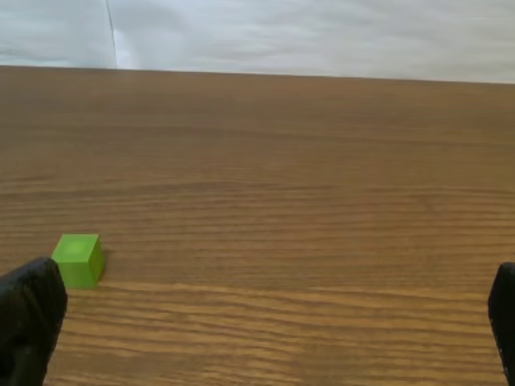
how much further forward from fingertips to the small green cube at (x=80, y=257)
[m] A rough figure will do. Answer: 0.15 m
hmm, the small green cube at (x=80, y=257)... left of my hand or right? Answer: left
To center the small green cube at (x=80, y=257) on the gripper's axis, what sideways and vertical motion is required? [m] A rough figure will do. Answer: 0.14 m left, 0.13 m down
